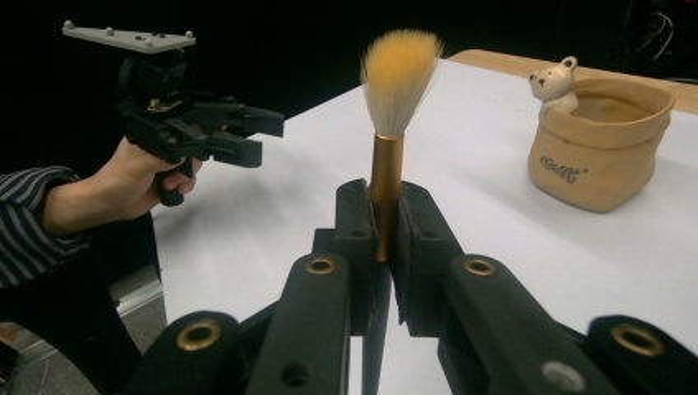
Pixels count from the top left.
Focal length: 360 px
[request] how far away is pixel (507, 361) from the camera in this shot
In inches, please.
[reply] 1.8 inches
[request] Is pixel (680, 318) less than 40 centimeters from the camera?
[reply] yes
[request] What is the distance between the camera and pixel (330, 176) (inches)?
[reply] 15.9 inches
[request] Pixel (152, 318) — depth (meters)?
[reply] 1.199 meters
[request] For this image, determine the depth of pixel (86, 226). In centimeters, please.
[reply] 35.1 centimeters
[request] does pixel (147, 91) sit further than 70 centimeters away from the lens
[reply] no
